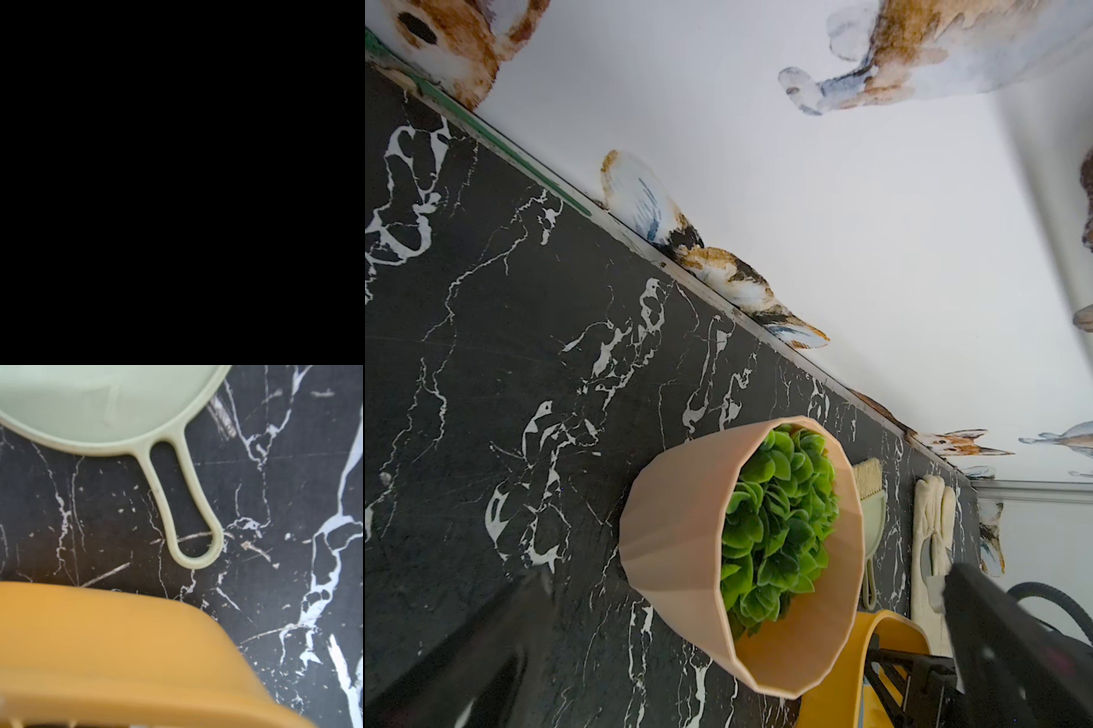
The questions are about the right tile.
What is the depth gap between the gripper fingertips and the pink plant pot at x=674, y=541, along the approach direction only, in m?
0.086 meters
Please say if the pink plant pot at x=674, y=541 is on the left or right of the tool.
left
